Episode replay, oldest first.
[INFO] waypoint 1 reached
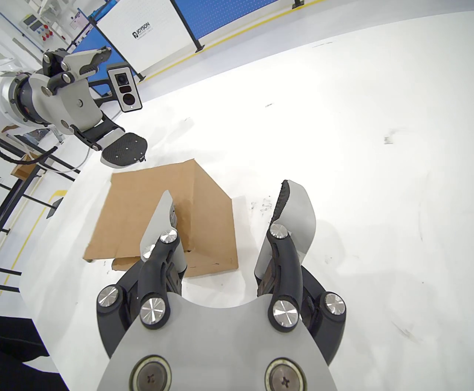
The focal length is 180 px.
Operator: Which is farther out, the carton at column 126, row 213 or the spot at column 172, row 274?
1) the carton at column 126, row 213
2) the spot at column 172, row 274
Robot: 1)
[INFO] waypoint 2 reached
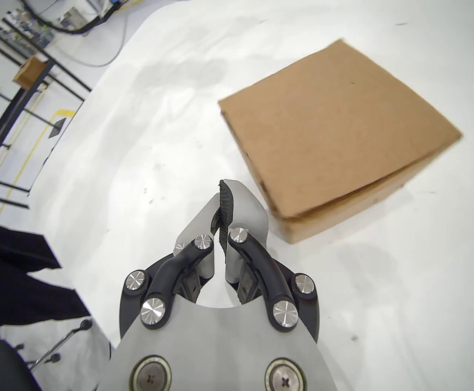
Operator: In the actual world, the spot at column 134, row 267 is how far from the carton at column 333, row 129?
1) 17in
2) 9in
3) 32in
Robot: 2)
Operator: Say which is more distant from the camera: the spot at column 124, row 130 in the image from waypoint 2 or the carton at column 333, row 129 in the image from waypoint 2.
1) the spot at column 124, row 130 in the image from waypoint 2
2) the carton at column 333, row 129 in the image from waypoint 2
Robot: 1)
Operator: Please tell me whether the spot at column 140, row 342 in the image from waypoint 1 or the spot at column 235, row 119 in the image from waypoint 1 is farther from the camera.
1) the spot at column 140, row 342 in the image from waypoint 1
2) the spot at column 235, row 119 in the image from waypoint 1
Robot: 2)
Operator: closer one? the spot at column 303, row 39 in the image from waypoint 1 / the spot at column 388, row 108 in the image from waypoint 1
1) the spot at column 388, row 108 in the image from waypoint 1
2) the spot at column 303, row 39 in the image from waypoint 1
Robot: 1)
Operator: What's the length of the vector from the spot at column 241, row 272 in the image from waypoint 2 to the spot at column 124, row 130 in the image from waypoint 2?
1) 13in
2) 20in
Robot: 1)
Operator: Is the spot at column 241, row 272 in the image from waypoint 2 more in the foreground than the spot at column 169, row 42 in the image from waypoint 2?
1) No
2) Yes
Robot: 2)
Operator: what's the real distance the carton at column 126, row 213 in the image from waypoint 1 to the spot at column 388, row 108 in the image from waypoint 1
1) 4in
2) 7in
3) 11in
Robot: 3)
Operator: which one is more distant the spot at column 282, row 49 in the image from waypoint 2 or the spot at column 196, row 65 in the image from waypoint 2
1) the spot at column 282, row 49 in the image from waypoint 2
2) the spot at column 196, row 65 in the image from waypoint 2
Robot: 2)
